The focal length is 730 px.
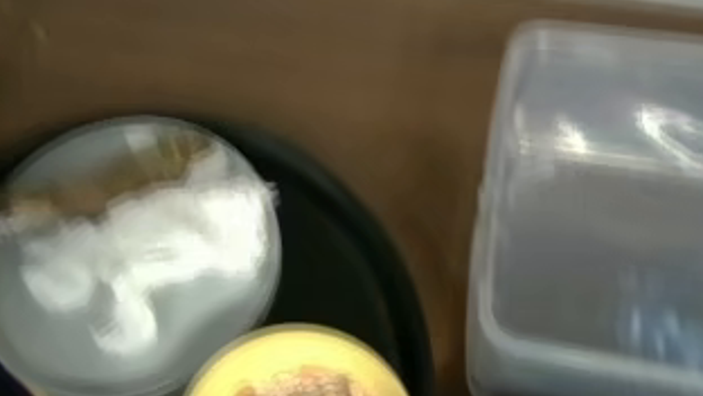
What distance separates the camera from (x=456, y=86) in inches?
20.54

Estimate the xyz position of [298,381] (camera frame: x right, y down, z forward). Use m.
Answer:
(-0.029, 0.100, 0.392)

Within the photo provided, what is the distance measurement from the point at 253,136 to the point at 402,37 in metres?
0.15

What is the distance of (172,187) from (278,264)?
0.08 m

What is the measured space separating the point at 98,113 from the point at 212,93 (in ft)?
0.27

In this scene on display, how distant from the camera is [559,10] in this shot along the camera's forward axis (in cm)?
55.9

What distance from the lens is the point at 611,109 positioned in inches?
17.78

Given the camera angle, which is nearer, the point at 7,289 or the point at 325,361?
the point at 325,361

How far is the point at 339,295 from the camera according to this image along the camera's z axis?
1.431ft

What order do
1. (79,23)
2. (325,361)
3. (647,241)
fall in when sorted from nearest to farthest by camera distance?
(325,361) → (647,241) → (79,23)

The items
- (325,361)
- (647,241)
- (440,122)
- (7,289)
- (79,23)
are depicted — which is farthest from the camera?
(79,23)

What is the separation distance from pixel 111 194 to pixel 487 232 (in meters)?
0.23

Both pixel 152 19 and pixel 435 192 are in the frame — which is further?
pixel 152 19

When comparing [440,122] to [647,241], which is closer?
[647,241]

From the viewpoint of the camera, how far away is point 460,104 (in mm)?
513

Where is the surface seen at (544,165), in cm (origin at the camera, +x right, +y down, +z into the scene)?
(12.3, -2.0, 48.4)

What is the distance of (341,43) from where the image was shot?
542 mm

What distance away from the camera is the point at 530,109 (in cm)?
46.0

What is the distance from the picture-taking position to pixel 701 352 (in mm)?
422

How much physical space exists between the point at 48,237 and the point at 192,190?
0.10 metres

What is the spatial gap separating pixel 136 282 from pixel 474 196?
0.22m

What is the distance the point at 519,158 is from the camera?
48.4 centimetres

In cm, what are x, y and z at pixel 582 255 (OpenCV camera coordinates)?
(13.9, 3.5, 45.3)
